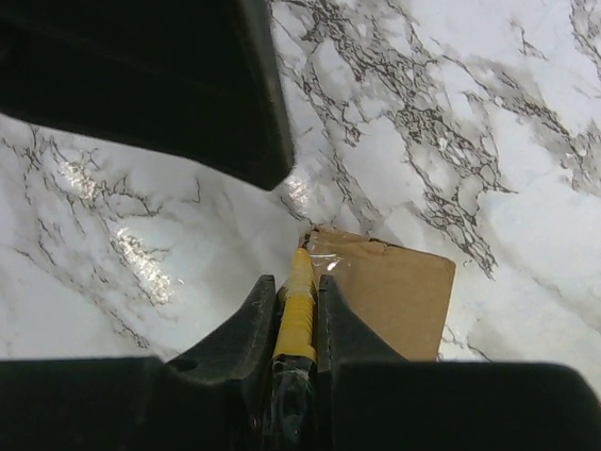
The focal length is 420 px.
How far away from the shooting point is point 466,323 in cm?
26.5

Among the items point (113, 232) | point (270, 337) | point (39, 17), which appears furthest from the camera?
point (113, 232)

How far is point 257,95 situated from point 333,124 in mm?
171

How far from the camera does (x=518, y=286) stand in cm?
26.6

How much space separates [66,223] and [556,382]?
0.927ft

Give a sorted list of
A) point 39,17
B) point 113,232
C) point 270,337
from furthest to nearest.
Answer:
point 113,232, point 270,337, point 39,17

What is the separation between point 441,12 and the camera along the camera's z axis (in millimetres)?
267

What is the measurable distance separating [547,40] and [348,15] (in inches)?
5.23

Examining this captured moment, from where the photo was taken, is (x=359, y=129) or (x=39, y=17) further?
(x=359, y=129)

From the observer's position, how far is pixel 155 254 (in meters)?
0.262

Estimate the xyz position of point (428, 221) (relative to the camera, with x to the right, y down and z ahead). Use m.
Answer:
(0.082, -0.002, 0.265)

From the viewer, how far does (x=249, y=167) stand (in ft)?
0.396

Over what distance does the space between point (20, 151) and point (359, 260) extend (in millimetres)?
220

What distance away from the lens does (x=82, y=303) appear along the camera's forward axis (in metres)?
0.261

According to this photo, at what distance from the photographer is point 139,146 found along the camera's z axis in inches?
4.23

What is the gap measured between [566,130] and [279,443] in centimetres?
28.4

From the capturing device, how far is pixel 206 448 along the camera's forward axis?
0.056m

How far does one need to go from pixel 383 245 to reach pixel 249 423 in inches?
5.13

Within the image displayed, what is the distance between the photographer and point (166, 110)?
0.102 meters

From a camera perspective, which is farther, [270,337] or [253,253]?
[253,253]

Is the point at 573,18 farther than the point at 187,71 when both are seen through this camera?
Yes

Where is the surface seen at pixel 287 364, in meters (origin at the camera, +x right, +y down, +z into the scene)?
(-0.003, 0.028, 0.085)

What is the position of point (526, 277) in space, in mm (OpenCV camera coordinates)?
(148, 34, 266)
